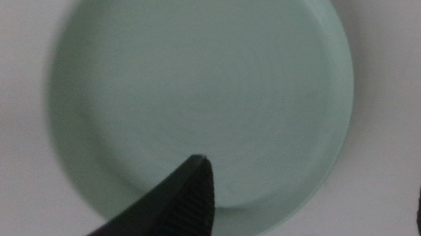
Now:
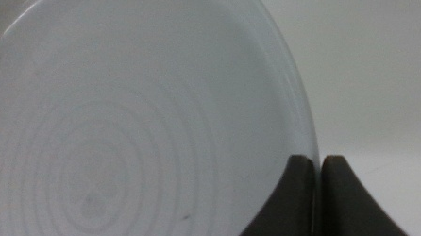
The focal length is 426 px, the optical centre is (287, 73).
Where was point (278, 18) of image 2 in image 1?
out of view
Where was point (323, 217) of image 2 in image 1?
on the gripper
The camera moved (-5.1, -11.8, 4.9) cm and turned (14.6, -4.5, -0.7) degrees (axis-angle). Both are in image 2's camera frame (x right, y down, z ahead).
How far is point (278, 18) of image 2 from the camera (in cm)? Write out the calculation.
Match in image 1: out of view, so can't triangulate
Estimated depth ≈ 29.3 cm
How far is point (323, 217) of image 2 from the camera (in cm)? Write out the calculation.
Match in image 1: it moves with the camera, so can't triangulate
Estimated depth ≈ 10.6 cm
